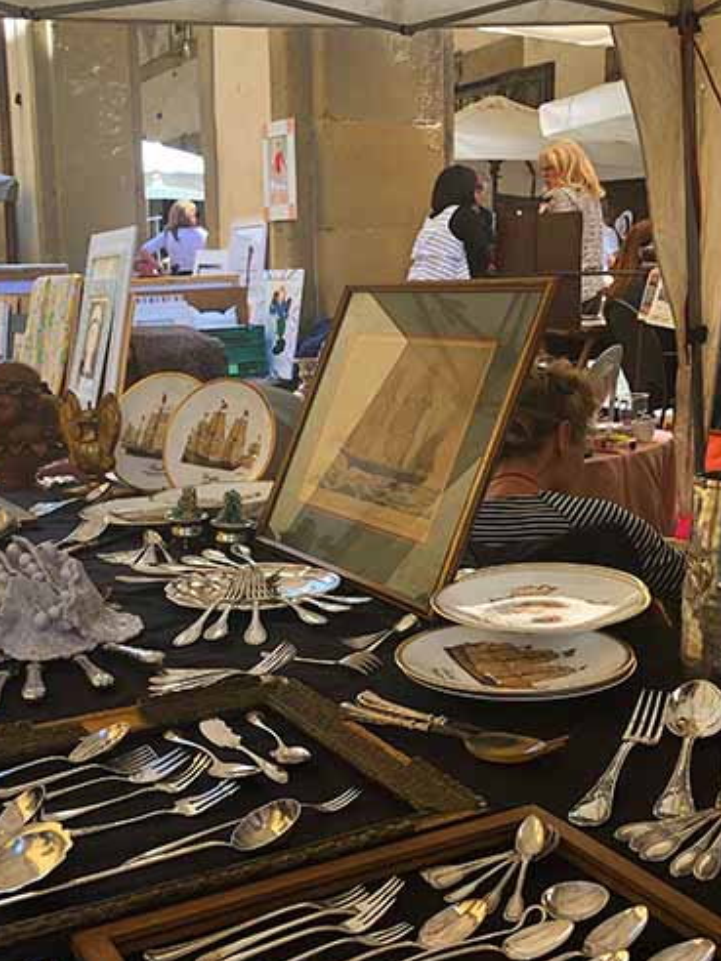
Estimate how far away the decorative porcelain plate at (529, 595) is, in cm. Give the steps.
Opposite edges: (432, 600), (653, 600)
Actual size: about 23.4 cm
Size in the image = 653 - 432 = 221 px
Focal length: about 1200 px
Depth = focal length * actual size / size in the image = 1200 * 23.4 / 221 = 127.1 cm
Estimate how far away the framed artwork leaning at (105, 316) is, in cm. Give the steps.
Opposite edges: (121, 227), (90, 405)
Actual size: about 39.3 cm
Size in the image = sqrt((121 - 90)^2 + (405 - 227)^2) = 181 px
Depth = focal length * actual size / size in the image = 1200 * 39.3 / 181 = 260.6 cm
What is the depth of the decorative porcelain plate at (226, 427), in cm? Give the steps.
Opposite edges: (165, 434), (277, 434)
Actual size: about 20.5 cm
Size in the image = 277 - 165 = 112 px
Depth = focal length * actual size / size in the image = 1200 * 20.5 / 112 = 219.6 cm
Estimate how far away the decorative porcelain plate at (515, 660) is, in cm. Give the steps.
Opposite edges: (394, 661), (636, 670)
Actual size: about 23.6 cm
Size in the image = sqrt((636 - 394)^2 + (670 - 661)^2) = 242 px
Depth = focal length * actual size / size in the image = 1200 * 23.6 / 242 = 117.0 cm
